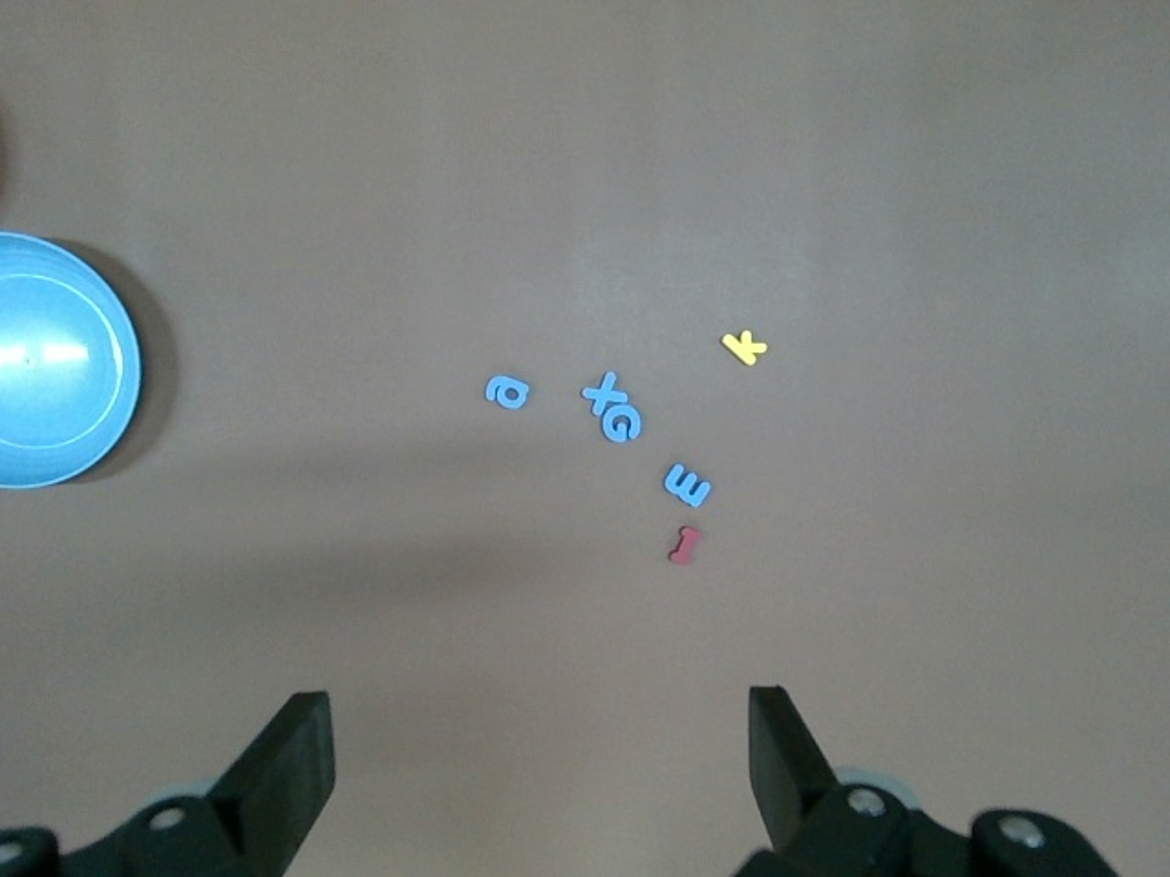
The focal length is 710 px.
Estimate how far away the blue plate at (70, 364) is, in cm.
55.4
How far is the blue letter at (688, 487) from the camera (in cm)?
58.4
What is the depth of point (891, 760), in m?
0.64
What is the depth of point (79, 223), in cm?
55.5
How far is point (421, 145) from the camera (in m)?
0.56
